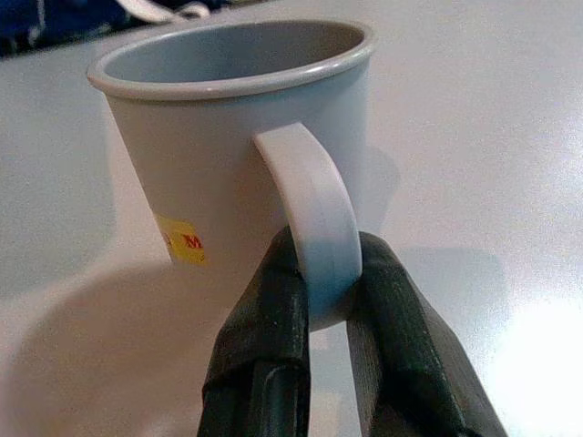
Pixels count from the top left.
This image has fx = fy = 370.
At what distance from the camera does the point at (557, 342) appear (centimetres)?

15cm

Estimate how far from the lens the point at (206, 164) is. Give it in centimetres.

9cm

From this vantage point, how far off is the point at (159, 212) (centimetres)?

12cm

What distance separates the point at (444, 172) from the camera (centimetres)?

23cm

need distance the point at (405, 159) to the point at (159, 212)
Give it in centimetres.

18cm

